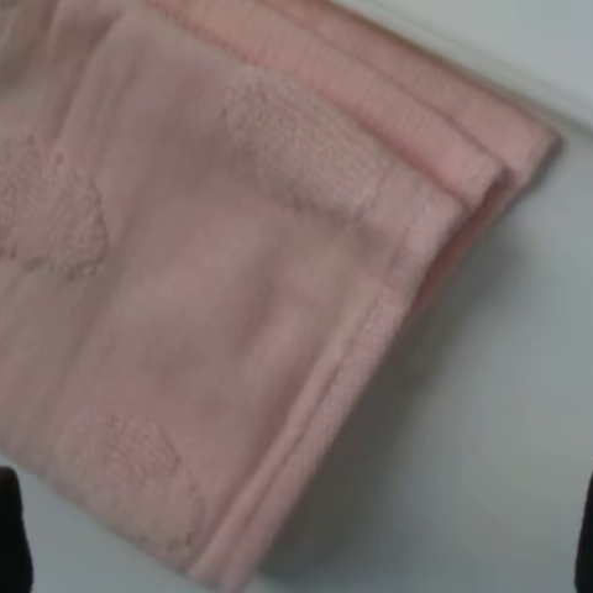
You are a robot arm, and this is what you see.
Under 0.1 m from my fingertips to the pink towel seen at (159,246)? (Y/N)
Y.
